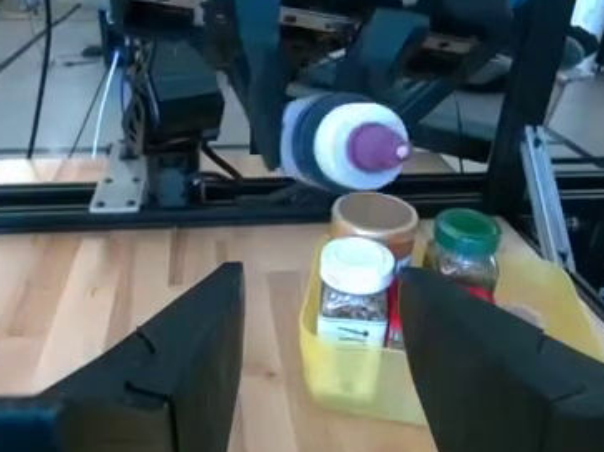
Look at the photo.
will need to grip the white cap @ (356, 260), how wide is it
Answer in millimetres.
Somewhere near 45 millimeters.
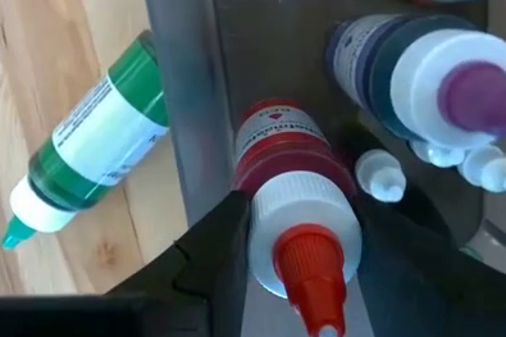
will need to grip the small green bottle @ (100, 141), how wide is it
Answer in millimetres.
Somewhere near 34 millimeters.
